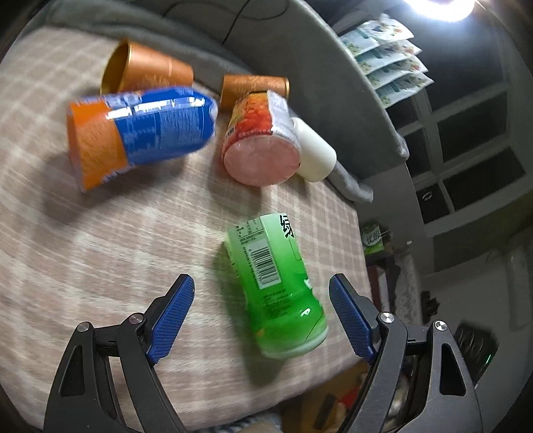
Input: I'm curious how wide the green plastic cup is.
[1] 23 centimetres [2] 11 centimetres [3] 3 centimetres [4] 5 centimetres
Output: [4] 5 centimetres
